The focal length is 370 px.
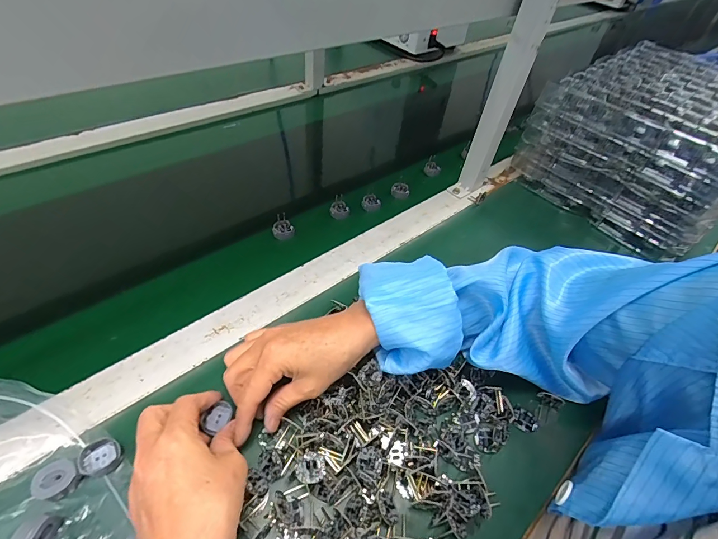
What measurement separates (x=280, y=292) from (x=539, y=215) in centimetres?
44.5

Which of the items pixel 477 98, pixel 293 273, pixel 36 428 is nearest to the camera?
pixel 36 428

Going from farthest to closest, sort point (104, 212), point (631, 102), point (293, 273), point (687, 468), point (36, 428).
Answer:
1. point (104, 212)
2. point (631, 102)
3. point (293, 273)
4. point (36, 428)
5. point (687, 468)

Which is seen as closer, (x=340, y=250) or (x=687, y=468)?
(x=687, y=468)

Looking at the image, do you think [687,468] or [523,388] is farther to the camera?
[523,388]

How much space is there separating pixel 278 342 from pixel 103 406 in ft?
0.58

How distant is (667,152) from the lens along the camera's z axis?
477mm

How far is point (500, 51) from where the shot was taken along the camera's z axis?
1.03 m

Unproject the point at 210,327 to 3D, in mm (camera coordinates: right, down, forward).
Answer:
(-159, 62, 396)

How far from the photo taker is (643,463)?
0.21 m

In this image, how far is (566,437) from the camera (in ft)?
1.17

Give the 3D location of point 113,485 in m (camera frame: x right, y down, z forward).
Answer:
(-0.196, 0.173, 0.295)

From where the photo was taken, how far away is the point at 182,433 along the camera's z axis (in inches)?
10.35

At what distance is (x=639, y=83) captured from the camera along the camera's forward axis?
22.13 inches

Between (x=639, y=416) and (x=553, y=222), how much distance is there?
0.38 meters

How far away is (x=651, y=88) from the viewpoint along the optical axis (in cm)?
55.5

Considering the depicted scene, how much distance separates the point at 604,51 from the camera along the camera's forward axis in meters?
1.62

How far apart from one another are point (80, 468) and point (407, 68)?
978 mm

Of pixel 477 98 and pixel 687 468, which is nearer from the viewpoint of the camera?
pixel 687 468

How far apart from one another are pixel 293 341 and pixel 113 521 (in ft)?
0.62

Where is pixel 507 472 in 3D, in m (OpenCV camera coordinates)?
(0.133, 0.182, 0.331)

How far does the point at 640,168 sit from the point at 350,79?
61.7 centimetres

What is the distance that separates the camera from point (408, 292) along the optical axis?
327 mm
